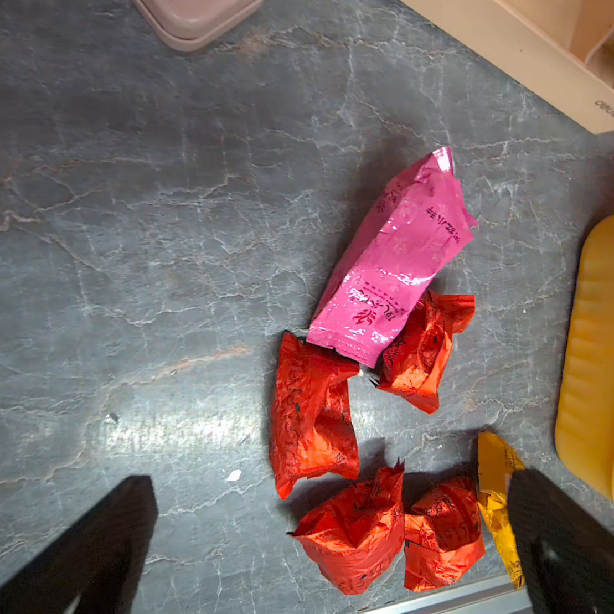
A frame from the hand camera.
Q1. Is the pink tea bag @ (412, 234) less than 8.7 cm from where the fingers end?
A1. no

Q2. How far do the fingertips need to slide left or right to match up with the orange tea bag @ (416, 356) (centimeters)?
A2. right: 5.2 cm

Q3. From the jaws, how far left or right is the red tea bag @ (312, 432) (centimeters)?
A3. left: 1.1 cm

Q4. Distance the end effector must still advance to draw even with the red tea bag @ (312, 432) (centimeters)?
A4. 9.2 cm

